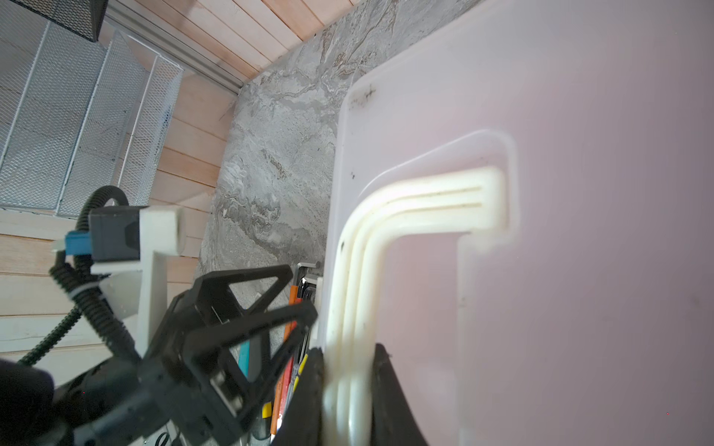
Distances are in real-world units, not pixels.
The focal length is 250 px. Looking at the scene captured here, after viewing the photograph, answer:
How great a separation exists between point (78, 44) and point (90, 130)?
5.52 inches

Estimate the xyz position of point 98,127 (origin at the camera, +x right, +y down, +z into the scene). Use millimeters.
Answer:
(-482, -173, 499)

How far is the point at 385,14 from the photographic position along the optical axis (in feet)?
1.013

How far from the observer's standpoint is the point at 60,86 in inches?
17.45

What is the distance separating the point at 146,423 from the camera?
6.37 inches

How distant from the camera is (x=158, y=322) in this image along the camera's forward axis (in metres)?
0.171

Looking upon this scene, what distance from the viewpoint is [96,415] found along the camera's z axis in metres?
0.154

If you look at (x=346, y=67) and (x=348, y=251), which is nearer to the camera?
(x=348, y=251)

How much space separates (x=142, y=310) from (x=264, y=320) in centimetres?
7.7

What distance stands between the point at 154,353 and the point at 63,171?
1.820 feet

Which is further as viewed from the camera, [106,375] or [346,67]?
[346,67]

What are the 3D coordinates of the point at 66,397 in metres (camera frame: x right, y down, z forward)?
(-0.170, 0.105, 0.155)

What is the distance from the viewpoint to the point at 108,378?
0.525ft

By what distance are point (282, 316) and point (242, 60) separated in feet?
2.055

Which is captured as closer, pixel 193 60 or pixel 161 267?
pixel 161 267

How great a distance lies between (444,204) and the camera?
76 mm

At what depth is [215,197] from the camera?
0.607m

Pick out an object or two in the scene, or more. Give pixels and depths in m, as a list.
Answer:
- white handle (425,201): 0.078 m
